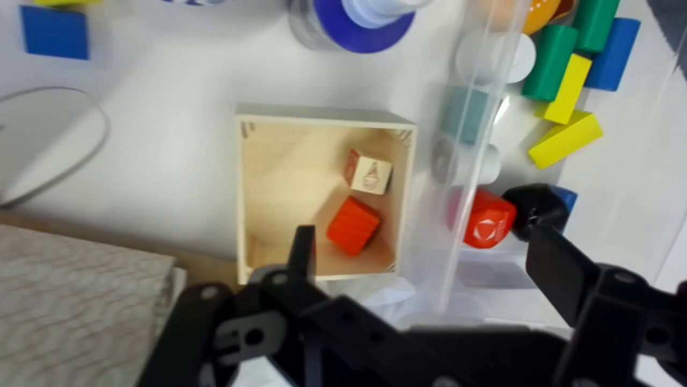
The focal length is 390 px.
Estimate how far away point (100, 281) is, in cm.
22.8
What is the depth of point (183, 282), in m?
0.276
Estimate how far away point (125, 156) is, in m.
0.311
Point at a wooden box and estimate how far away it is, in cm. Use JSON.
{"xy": [297, 140], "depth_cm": 33.7}
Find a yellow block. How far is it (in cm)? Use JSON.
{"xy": [571, 136], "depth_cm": 37.1}
